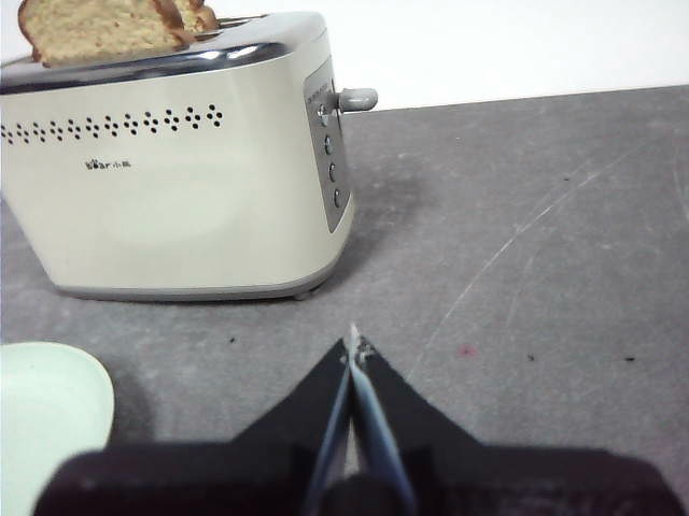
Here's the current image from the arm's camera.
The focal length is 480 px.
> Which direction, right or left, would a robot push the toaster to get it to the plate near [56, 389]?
Left.
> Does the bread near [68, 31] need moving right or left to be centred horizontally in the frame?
Right.
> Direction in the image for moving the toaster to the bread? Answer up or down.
Up.
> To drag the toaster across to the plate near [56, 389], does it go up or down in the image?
Down.
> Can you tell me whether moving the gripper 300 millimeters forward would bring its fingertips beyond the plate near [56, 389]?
Yes.
